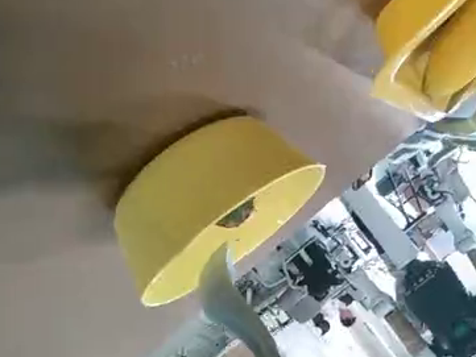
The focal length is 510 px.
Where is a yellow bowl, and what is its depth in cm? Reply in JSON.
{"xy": [170, 223], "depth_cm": 22.2}
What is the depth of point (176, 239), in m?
0.220
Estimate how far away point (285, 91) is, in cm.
27.8
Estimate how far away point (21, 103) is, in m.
0.155
